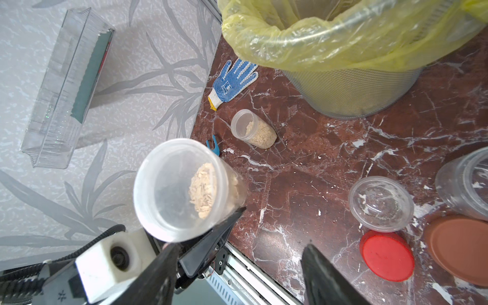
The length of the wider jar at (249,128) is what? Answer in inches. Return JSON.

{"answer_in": 4.9}

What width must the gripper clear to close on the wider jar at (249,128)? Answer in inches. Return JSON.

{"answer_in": 2.3}

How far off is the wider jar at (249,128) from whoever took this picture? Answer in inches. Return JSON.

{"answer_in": 15.4}

